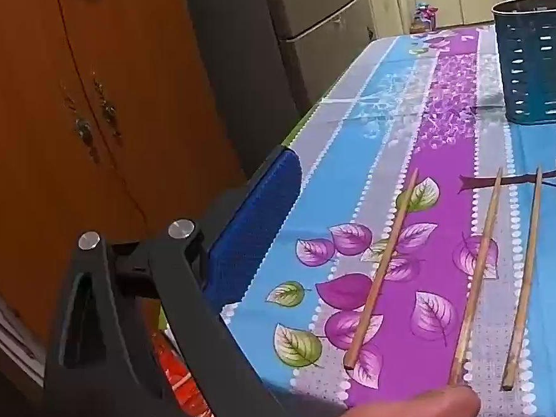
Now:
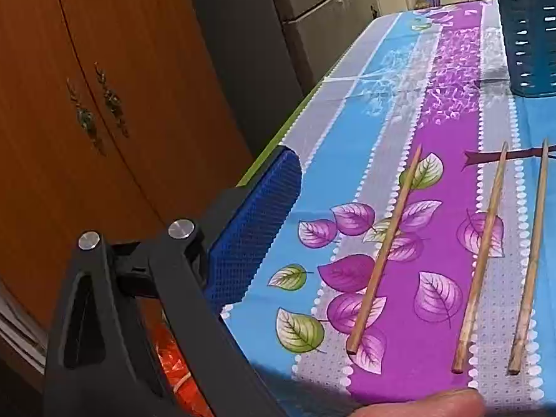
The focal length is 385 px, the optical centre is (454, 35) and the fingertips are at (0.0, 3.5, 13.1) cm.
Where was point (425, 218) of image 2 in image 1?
[421, 240]
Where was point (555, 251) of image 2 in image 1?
[548, 274]
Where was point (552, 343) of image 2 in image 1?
[545, 361]
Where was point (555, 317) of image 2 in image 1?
[547, 337]
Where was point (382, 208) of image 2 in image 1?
[379, 229]
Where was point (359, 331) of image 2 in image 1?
[357, 347]
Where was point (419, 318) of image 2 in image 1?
[415, 335]
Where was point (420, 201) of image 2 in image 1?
[416, 224]
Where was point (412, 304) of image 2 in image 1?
[408, 323]
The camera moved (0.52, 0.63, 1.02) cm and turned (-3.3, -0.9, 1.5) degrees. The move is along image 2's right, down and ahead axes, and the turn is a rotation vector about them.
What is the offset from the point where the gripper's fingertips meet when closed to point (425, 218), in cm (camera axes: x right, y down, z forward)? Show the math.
Same point in image 1: (421, 240)
Lens distortion: too large to triangulate
Depth: about 30.0 cm
Right of the camera: about -2.5 cm
Down from the camera: about 15.5 cm
Offset = (right, down, depth) - fingertips = (-2.5, 15.5, 30.0) - (0.0, 3.5, 13.1) = (-2.5, 12.0, 16.9) cm
Is that point where the fingertips would close? no
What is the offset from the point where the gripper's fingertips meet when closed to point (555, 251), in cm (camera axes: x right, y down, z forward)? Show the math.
Same point in image 1: (548, 274)
Lens distortion: too large to triangulate
Depth: about 24.3 cm
Right of the camera: about 7.4 cm
Down from the camera: about 15.8 cm
Offset = (right, down, depth) - fingertips = (7.4, 15.8, 24.3) - (0.0, 3.5, 13.1) = (7.4, 12.3, 11.2) cm
Is that point where the fingertips would close? no
